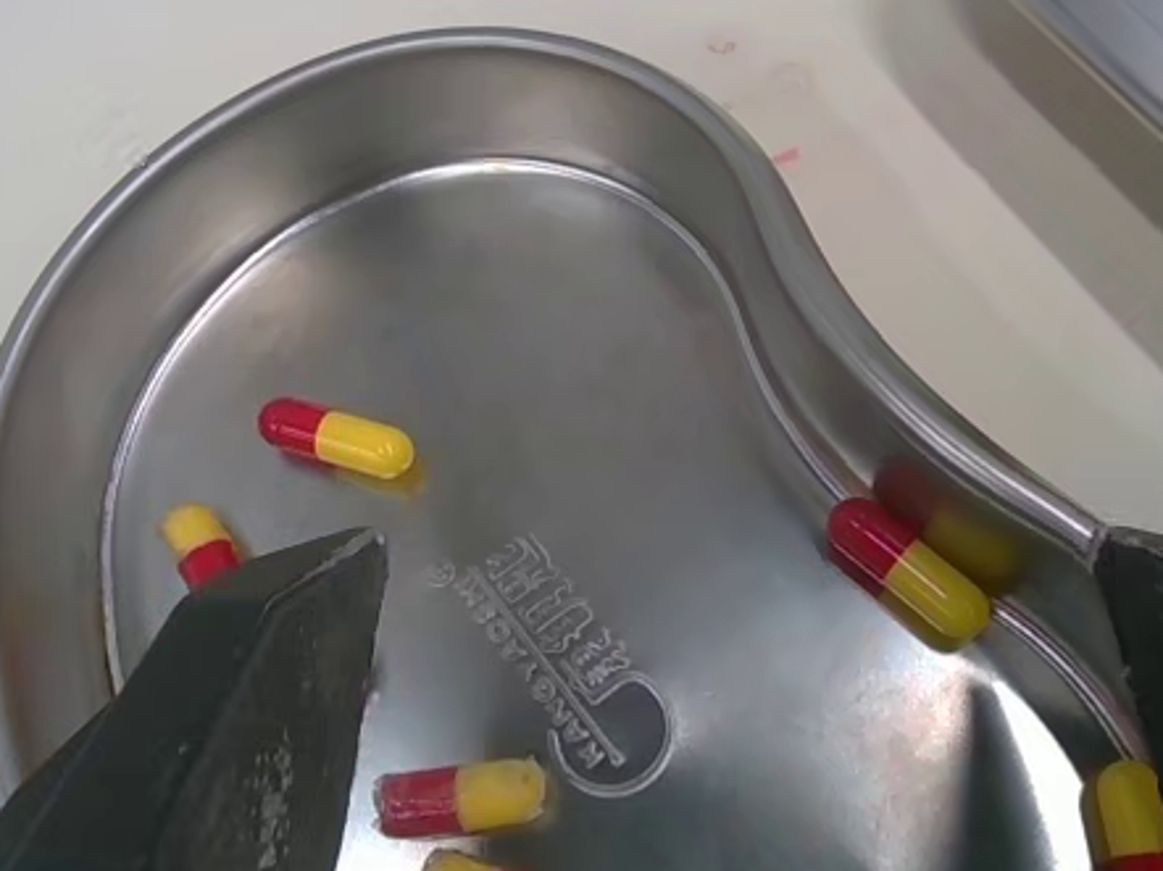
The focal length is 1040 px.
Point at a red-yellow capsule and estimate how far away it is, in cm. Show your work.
Location: (877, 548)
Endpoints: (832, 515), (980, 630)
Size in the image = sqrt((980 - 832)**2 + (630 - 515)**2) = 187 px
Actual size ~ 2.2 cm
Distance from the camera = focal length * actual size / size in the image = 1040 * 2.2 / 187 = 12.2 cm
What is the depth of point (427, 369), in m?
0.153
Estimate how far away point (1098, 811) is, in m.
0.111
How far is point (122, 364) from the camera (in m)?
0.148
